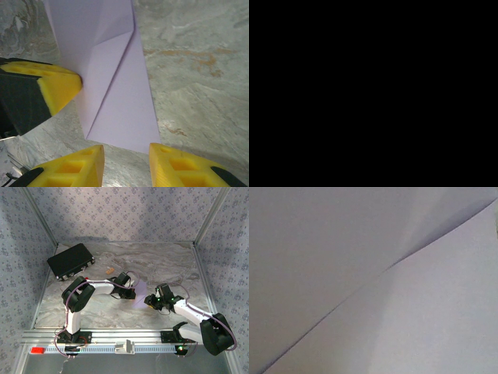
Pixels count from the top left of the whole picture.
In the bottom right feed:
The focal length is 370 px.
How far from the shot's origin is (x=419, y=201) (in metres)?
0.099

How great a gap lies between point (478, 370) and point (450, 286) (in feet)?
0.135

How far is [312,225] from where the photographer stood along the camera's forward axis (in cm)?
7.7

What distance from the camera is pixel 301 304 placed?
0.080 metres

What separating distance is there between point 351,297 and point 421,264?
0.026 meters

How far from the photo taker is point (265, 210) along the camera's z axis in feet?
0.228

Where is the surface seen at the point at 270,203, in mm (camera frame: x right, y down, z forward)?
(-20, -15, 70)

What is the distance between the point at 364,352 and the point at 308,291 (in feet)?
0.083

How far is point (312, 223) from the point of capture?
7.7cm

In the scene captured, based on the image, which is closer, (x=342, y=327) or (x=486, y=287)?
(x=342, y=327)

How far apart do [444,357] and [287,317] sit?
0.062 metres

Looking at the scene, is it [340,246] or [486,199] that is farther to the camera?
[486,199]

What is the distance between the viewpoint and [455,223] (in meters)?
0.112

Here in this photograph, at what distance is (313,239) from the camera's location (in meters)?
0.078

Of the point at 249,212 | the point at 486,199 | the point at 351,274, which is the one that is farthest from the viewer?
the point at 486,199

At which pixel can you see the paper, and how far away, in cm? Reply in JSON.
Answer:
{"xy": [316, 207], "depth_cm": 7.7}

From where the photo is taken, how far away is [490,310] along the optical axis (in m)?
0.137

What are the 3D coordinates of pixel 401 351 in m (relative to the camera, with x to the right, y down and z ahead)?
(0.008, 0.020, 0.106)
